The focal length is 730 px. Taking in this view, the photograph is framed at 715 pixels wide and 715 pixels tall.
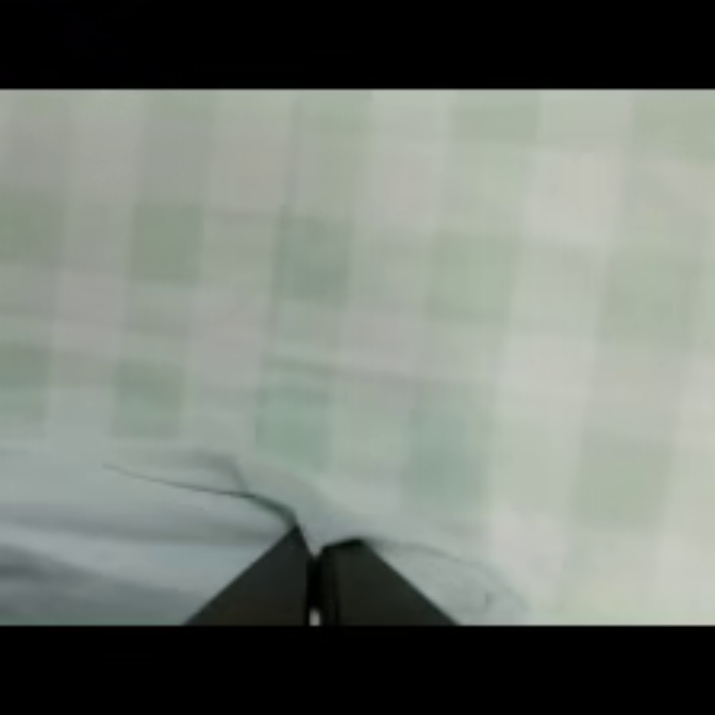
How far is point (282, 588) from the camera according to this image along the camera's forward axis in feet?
0.49

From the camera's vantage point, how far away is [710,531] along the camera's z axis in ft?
1.08

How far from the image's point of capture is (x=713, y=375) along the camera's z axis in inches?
12.85
